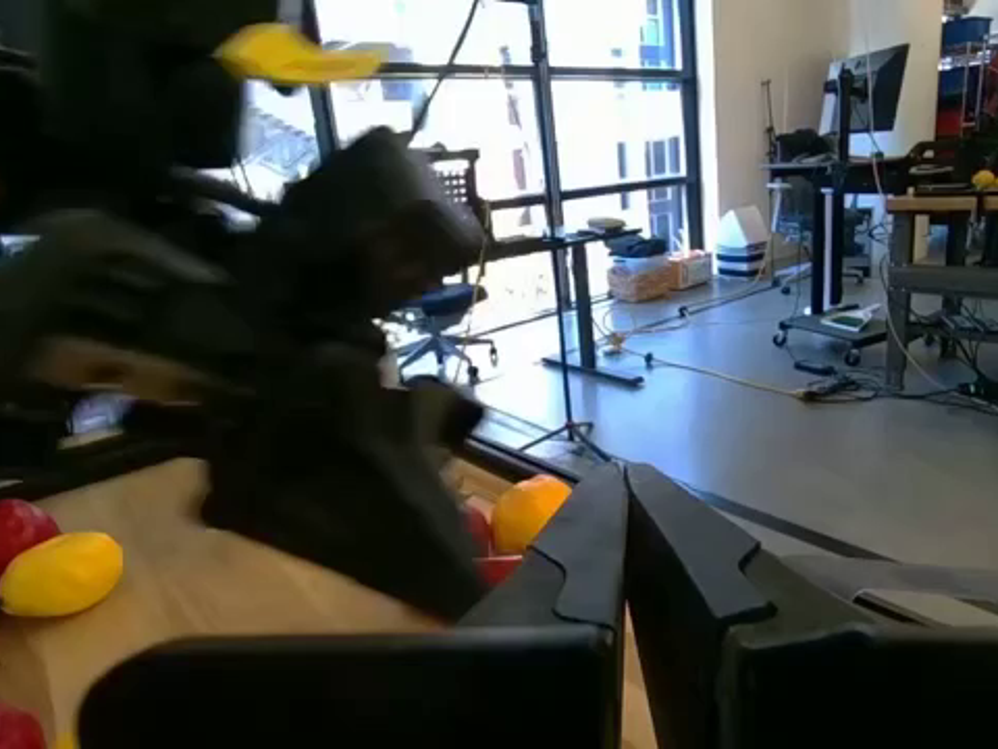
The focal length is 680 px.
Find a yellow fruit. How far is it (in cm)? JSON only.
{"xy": [63, 575], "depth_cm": 41.8}
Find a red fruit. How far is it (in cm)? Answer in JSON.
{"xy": [3, 527], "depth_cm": 43.7}
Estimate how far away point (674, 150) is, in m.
5.106
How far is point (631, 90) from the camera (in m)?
4.815
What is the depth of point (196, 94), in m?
0.189
